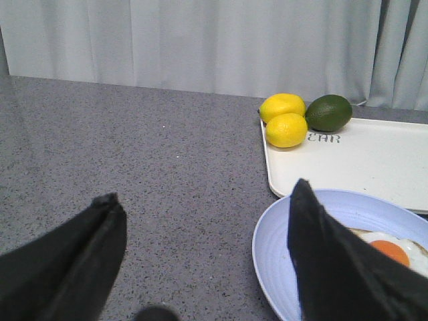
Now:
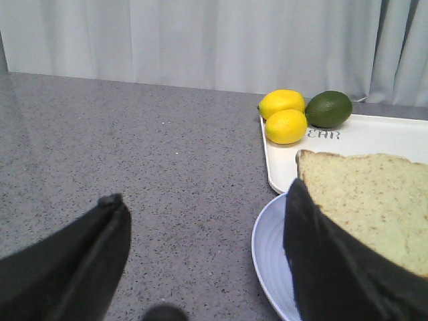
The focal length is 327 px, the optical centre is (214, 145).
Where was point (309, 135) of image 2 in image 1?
[309, 139]
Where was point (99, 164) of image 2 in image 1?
[100, 167]
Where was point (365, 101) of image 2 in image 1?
[365, 105]
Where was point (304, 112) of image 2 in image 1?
[304, 115]
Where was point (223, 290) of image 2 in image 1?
[223, 294]
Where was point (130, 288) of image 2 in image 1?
[131, 292]
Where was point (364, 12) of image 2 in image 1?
[364, 16]
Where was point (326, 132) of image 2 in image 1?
[326, 136]
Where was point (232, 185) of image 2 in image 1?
[232, 189]
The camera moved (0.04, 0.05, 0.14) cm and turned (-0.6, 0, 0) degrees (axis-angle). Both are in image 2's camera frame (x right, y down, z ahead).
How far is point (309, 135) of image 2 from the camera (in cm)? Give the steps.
In image 1: (309, 139)
Lens distortion: small
Corrected for the turn = (309, 139) rotated by (0.6, 0, 0) degrees = (309, 136)
Parallax in y = 136 - 135 = 1 px, too small to triangulate
Estimated depth ~ 59.1 cm
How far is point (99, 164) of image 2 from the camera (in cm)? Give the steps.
In image 1: (100, 167)
Lens distortion: small
Corrected for the turn = (100, 167) rotated by (0.6, 0, 0) degrees = (100, 164)
Parallax in x = 100 - 99 = 1 px, too small to triangulate
Estimated depth ~ 47.7 cm
